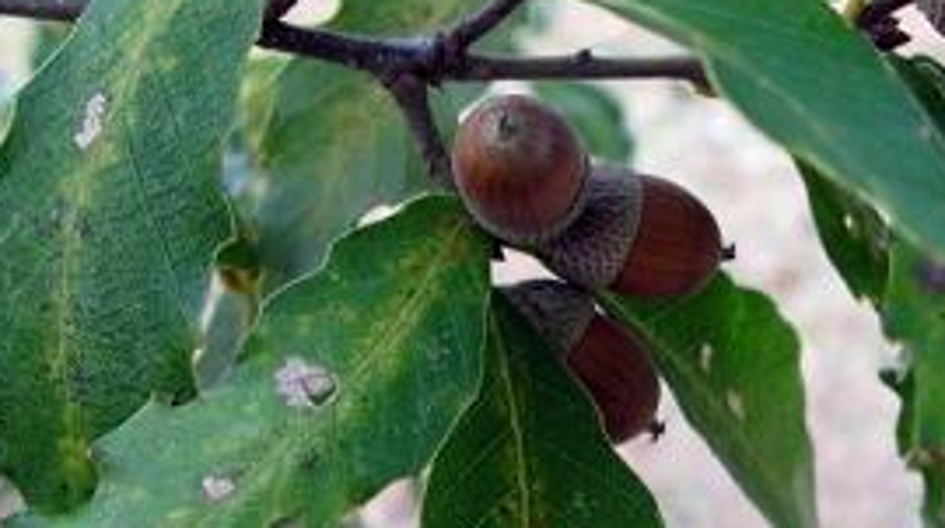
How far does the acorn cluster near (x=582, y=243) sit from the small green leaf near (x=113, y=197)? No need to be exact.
2 inches
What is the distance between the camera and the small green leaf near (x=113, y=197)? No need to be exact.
It's about 11 inches away.
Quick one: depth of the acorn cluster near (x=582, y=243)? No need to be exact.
The acorn cluster near (x=582, y=243) sits about 12 inches away.
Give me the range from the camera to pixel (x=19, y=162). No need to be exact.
Its depth is about 11 inches.
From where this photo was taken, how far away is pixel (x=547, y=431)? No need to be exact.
12 inches.
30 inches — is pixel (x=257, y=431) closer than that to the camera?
Yep
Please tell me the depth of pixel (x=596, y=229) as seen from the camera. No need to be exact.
Approximately 12 inches.
